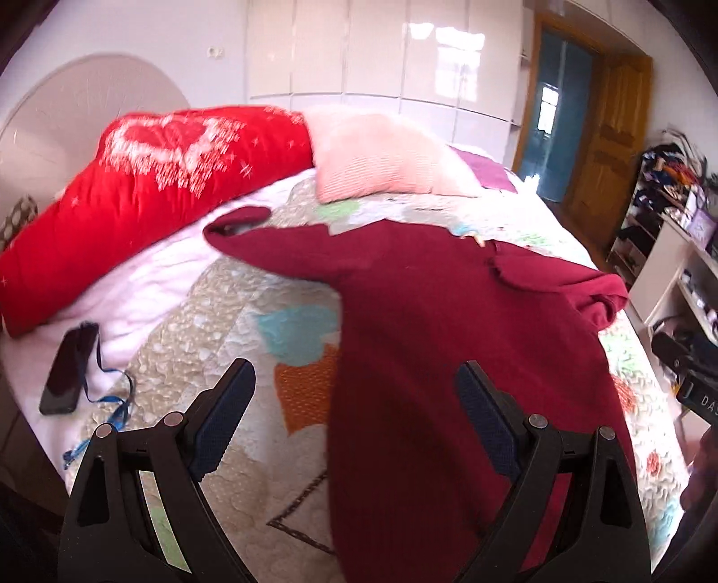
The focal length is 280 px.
Operator: Can you see the dark red shirt? True or false?
Robot: True
Operator: At what distance from the camera does the spot at (267,180) appear, in meters? Tell me briefly.
Robot: Roughly 0.588m.
Operator: What depth does the camera see the patchwork quilt near (216,314) at, in meters? Tell me briefly.
Robot: Roughly 0.295m from the viewpoint.
